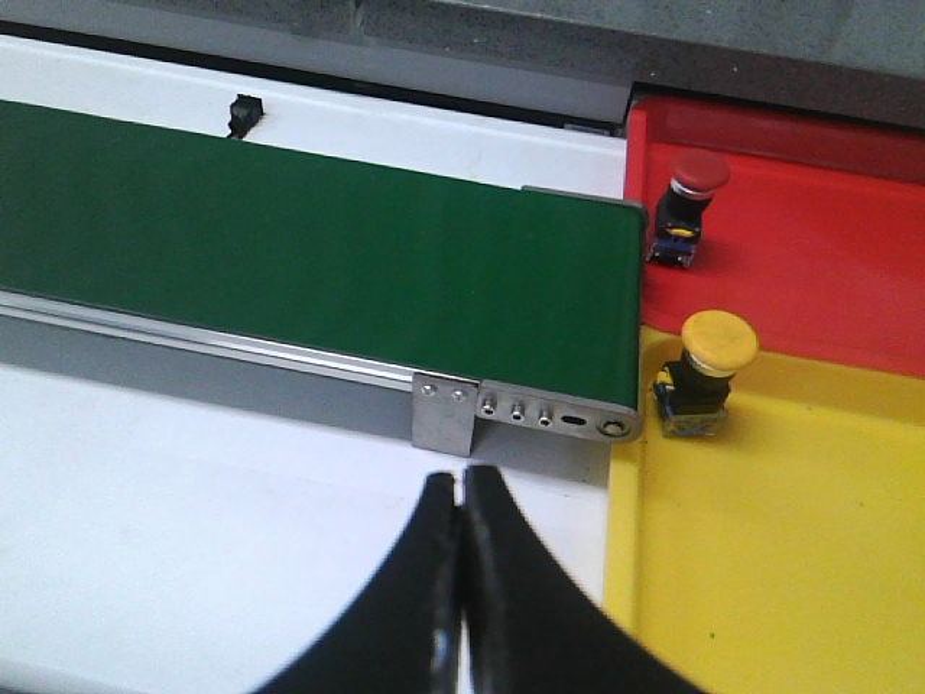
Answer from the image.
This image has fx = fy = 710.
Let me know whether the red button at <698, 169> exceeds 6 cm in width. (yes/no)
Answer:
no
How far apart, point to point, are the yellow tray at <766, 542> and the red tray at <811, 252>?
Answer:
24.0 cm
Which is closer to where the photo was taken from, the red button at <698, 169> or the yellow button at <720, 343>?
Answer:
the yellow button
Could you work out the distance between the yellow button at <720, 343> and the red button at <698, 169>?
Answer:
13.9 cm
